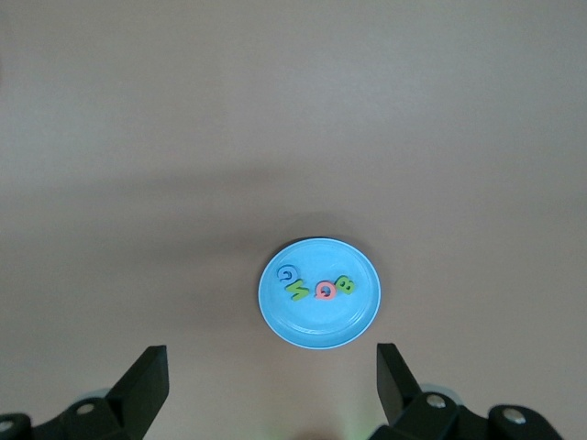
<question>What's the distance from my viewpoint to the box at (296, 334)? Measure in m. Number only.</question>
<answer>No box visible</answer>
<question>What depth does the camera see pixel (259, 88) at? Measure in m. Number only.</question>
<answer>0.518</answer>
